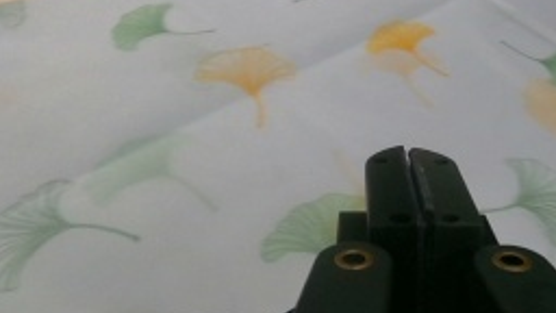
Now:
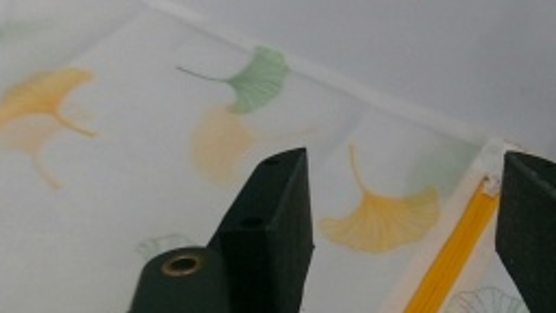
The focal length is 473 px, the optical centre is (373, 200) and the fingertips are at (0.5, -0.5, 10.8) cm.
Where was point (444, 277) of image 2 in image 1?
out of view
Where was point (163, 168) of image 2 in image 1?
[507, 112]
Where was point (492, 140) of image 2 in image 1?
out of view
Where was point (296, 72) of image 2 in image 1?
out of view
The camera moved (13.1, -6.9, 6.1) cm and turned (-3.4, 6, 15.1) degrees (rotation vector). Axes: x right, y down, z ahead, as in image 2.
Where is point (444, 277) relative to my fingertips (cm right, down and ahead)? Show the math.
In image 1: out of view, so can't triangulate
Estimated depth ≈ 19.2 cm
Right of the camera = (x − centre x) × depth / focal length = (444 − 373) × 19.2 / 473 = 2.9 cm
Down from the camera = (y − centre y) × depth / focal length = (277 − 200) × 19.2 / 473 = 3.1 cm
From the fingertips = (right, down, depth) − fingertips = (2.9, 3.1, 19.2) − (0.5, -0.5, 10.8) = (2.4, 3.6, 8.4) cm
If I closed now, would that point be between the fingertips? no
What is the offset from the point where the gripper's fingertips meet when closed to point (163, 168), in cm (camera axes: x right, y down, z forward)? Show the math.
In image 1: (507, 112)
Lens distortion: small
With the camera's turn undone = (507, 112) rotated by (3.4, -6, -15.1) degrees = (426, 60)
Disparity in x = 426 − 163 = 263 px
Pixels from centre = 426 − 373 = 53 px
Depth = (focal length × move right − pixels from centre × move ahead) / disparity = (473 × 13.1 − 53 × 6.1) / 263 = (6196.3 − 323.3) / 263 = 5873 / 263 = 22.3 cm
Right of the camera = (x − centre x) × depth / focal length = (163 − 373) × 22.3 / 473 = -9.9 cm
Down from the camera = (y − centre y) × depth / focal length = (168 − 200) × 22.3 / 473 = -1.5 cm
From the fingertips = (right, down, depth) − fingertips = (-9.9, -1.5, 22.3) − (0.5, -0.5, 10.8) = (-10.4, -1.0, 11.5) cm
If I closed now, would that point be between the fingertips? no
